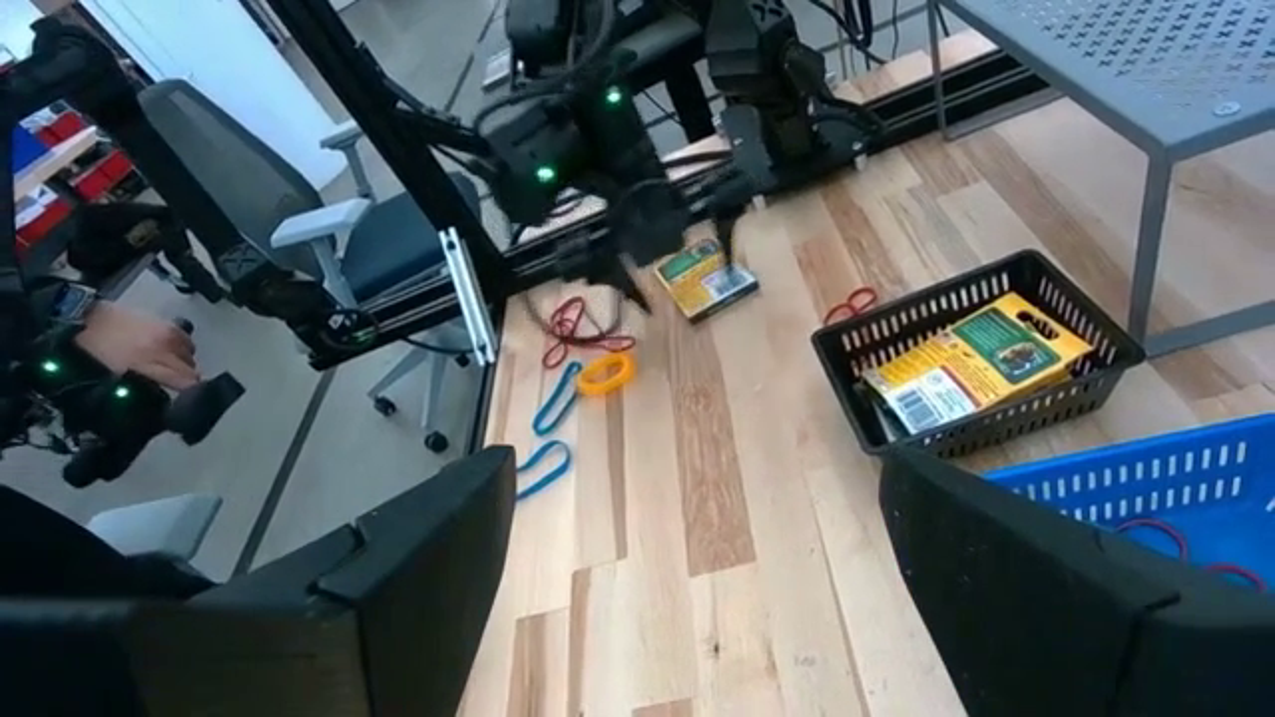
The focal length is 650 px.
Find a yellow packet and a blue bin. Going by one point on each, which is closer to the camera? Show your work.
Yellow packet: at (1007, 351), depth ≈ 40.2 cm
Blue bin: at (1188, 478), depth ≈ 31.8 cm
Depths: 31.8 < 40.2
Answer: blue bin
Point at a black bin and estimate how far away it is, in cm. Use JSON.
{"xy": [861, 341], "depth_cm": 45.0}
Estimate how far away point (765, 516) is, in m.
0.431
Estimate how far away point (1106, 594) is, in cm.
6.1
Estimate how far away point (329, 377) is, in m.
2.460
